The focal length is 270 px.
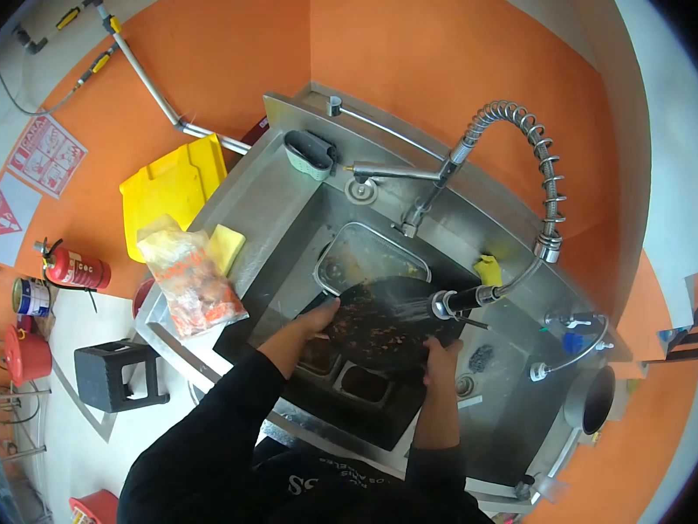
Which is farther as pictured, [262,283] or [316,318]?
[262,283]

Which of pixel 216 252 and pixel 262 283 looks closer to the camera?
pixel 216 252

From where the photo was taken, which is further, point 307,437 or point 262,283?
point 262,283

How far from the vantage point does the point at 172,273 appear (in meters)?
0.502

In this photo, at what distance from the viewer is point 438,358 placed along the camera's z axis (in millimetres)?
452

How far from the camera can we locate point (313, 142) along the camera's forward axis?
0.616m

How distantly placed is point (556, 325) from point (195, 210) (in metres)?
1.196

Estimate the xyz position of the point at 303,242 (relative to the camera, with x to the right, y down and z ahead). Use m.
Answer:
(-0.157, -0.066, 0.910)

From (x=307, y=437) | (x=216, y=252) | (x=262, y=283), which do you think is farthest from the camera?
(x=262, y=283)

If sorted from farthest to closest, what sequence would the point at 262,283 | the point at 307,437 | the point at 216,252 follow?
1. the point at 262,283
2. the point at 216,252
3. the point at 307,437

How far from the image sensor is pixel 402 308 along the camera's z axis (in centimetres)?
62.5

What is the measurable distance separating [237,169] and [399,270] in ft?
1.786

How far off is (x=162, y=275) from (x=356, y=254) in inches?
21.33

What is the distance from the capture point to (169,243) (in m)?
0.505

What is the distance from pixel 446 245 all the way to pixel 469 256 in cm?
7.3

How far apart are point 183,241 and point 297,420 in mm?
476

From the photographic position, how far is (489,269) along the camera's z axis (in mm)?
624

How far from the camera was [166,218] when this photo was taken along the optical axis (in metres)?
0.519

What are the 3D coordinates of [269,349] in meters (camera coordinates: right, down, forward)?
(-0.144, 0.159, 0.453)

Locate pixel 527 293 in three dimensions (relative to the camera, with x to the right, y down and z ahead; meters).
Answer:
(0.559, 0.095, 0.697)

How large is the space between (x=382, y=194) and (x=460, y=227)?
0.227m

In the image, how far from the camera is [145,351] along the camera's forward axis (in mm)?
994

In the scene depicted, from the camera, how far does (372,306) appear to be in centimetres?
68.7
